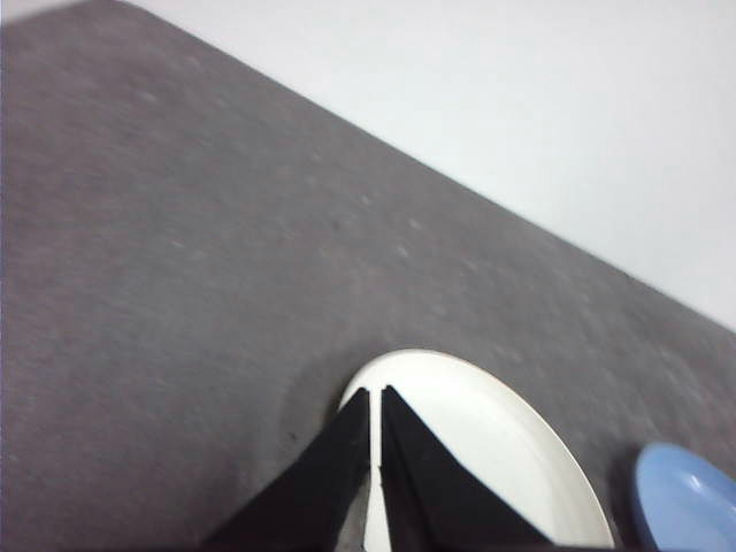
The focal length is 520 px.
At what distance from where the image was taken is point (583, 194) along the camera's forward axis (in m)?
0.790

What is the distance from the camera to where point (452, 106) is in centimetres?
70.7

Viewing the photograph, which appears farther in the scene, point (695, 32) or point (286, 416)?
point (695, 32)

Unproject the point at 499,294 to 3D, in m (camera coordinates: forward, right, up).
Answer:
(0.575, 0.135, -0.020)

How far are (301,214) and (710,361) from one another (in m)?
0.647

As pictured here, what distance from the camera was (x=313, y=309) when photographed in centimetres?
39.5

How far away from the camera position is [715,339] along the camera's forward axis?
0.854 meters

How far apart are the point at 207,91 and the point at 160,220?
24.9cm

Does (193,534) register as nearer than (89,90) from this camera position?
Yes

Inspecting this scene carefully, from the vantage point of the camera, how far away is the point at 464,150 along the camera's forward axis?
745 millimetres

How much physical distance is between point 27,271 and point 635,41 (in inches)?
27.69

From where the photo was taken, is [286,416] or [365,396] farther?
[286,416]

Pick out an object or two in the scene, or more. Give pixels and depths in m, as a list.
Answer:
- blue plate (690, 500): 0.461 m
- white plate (506, 461): 0.377 m

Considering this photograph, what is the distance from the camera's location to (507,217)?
0.771 meters

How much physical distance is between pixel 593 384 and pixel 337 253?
0.976ft

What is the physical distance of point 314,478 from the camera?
8.2 cm

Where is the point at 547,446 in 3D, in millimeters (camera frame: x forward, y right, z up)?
(391, 128, -127)

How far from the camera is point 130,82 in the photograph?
500 mm
